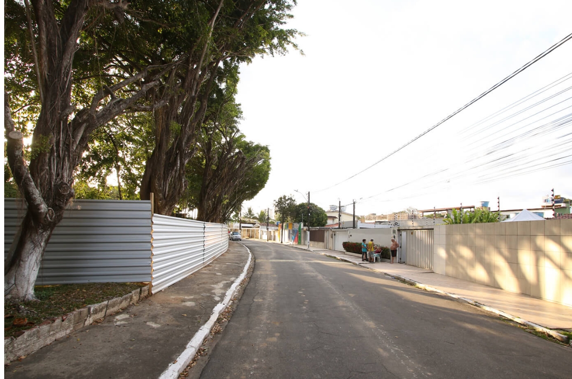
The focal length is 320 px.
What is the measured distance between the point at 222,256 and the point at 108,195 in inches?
301

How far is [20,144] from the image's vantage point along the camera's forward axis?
482cm

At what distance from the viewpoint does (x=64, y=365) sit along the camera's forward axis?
3.73 m

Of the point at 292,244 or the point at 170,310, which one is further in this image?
the point at 292,244

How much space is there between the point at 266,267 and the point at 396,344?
1073cm

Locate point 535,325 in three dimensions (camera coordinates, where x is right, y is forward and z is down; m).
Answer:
(4.89, 6.30, 2.66)

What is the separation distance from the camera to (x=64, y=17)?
615cm

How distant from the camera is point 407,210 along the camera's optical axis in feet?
193

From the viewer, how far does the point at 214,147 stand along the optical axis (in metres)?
24.5

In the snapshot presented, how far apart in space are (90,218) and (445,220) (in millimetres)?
14619

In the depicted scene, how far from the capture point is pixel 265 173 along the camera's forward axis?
3344cm

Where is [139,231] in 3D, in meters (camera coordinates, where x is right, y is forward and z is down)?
(-3.30, 7.26, 0.96)

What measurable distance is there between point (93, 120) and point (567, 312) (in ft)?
36.2

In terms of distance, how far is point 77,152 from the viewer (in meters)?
6.15

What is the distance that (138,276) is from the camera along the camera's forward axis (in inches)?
283

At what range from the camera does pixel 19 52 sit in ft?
29.0

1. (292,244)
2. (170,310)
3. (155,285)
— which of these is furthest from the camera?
(292,244)

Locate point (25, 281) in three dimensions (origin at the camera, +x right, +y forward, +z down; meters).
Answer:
(-4.32, 5.34, 1.53)

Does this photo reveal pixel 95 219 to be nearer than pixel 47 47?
No

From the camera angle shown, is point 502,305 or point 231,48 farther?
point 231,48

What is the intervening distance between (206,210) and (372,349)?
18.3 metres

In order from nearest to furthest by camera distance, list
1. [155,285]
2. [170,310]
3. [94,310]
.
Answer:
[94,310] < [170,310] < [155,285]

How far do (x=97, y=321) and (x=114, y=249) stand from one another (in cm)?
204
